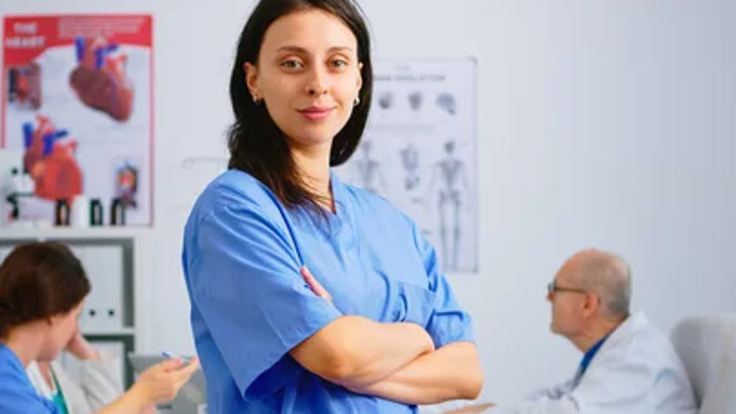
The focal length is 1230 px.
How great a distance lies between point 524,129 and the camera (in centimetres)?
550

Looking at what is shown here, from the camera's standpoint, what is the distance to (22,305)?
2.73m

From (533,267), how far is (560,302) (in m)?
1.58

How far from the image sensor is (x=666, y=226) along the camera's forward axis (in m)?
5.48

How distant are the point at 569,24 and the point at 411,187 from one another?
1.02 m

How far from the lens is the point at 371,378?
1.53m

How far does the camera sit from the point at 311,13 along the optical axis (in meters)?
1.63

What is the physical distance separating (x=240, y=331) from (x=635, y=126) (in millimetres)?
4262

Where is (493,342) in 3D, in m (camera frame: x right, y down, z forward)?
(0.55, 0.60, 5.45)

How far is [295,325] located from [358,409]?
167 mm

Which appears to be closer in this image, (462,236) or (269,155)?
(269,155)

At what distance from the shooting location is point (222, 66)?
214 inches

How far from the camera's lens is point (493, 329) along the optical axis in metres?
5.45

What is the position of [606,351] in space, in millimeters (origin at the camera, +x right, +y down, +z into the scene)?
(677, 412, 3539)

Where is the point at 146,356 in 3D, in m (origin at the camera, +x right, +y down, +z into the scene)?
(-0.62, 0.42, 3.39)

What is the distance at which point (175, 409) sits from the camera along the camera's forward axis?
3526mm

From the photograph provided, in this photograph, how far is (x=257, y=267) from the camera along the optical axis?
150cm

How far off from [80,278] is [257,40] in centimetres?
135

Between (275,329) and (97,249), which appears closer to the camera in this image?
(275,329)

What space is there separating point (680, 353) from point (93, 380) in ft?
5.81

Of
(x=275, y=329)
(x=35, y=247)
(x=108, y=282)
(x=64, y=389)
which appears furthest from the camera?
(x=108, y=282)

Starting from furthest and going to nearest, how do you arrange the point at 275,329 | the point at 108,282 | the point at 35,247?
the point at 108,282
the point at 35,247
the point at 275,329

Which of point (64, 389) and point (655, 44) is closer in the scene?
point (64, 389)
